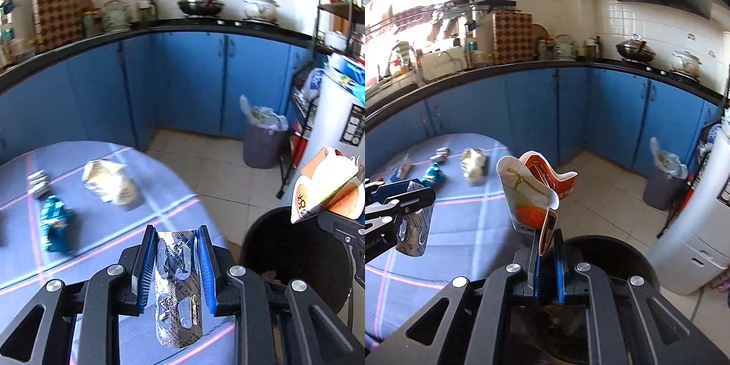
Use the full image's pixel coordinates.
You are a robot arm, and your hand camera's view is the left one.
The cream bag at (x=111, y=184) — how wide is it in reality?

2.2 in.

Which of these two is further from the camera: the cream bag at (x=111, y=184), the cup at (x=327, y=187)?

The cream bag.

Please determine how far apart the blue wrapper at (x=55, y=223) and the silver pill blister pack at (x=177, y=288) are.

7.4 in.

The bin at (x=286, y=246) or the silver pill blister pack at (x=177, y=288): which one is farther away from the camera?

The bin.

